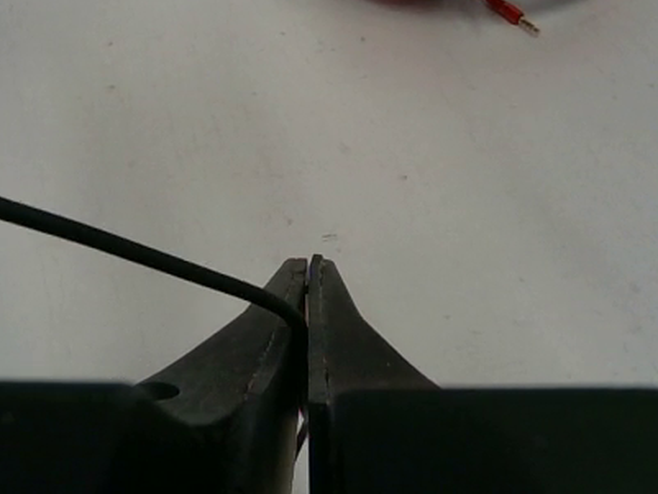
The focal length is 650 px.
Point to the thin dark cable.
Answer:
[25, 220]

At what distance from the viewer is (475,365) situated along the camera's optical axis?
0.778 feet

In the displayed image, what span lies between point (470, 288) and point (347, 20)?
6.82 inches

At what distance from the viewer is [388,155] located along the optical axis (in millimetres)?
292

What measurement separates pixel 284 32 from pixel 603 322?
216mm

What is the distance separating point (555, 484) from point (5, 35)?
38.9cm

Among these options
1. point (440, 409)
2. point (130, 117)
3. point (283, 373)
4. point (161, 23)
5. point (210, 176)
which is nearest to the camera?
point (440, 409)

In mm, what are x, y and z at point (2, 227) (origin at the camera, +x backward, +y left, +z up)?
(-276, 140, 9)

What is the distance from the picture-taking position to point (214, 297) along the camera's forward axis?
255 mm

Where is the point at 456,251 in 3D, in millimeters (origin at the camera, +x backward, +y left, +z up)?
(-263, -52, -2)

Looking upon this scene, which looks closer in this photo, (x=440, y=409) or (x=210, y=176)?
(x=440, y=409)

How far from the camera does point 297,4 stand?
0.353 m

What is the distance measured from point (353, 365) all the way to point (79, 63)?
302 millimetres

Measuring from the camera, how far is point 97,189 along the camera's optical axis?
28.6 centimetres

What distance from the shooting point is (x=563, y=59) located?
0.323 metres

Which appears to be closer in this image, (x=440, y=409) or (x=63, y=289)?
(x=440, y=409)

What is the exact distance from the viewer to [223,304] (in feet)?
0.832

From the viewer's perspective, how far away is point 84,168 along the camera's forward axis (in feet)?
0.962
